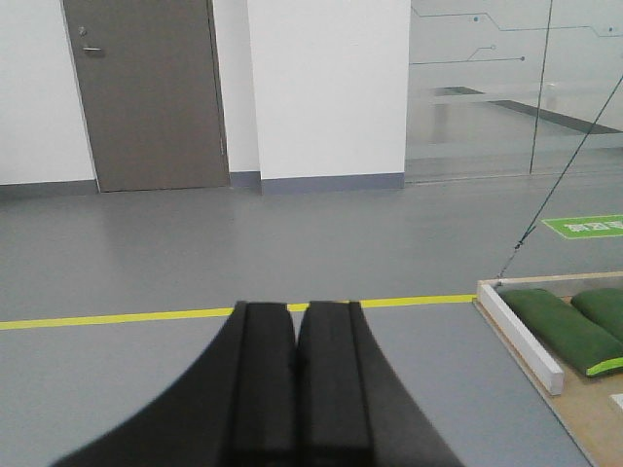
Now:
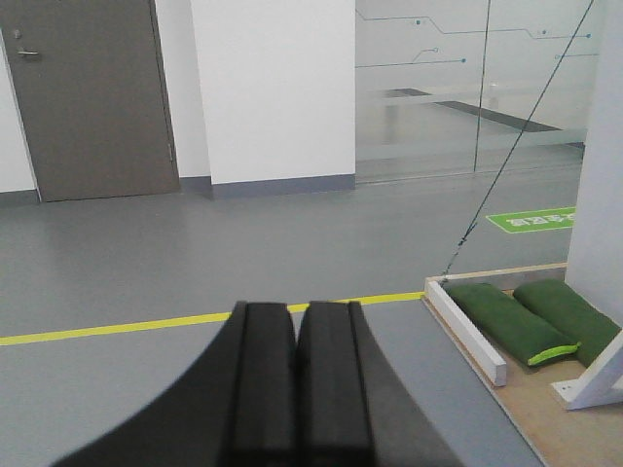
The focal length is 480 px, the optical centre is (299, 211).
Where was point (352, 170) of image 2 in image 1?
[402, 169]
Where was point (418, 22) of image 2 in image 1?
[475, 19]
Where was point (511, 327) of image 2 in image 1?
[569, 335]
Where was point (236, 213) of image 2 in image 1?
[283, 209]
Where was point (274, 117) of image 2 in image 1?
[324, 114]
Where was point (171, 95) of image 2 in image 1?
[224, 92]
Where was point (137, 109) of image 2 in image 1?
[192, 105]
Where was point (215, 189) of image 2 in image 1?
[264, 184]
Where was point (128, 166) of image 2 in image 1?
[180, 160]
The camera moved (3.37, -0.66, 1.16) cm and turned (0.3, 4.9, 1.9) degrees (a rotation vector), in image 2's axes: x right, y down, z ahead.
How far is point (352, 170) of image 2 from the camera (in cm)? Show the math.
Match in image 1: (402, 169)
Lens distortion: small
Without the rotation = (402, 169) rotated by (-0.3, -4.9, -1.9) degrees = (358, 169)
Shift in x = 358 − 352 = 6 px, too small to triangulate
Depth by eye ≈ 320.1 cm
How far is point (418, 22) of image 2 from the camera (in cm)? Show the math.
Match in image 1: (475, 19)
Lens distortion: small
Without the rotation = (475, 19) rotated by (-0.3, -4.9, -1.9) degrees = (423, 22)
Shift in x = 423 − 418 = 5 px, too small to triangulate
Depth by eye ≈ 307.4 cm
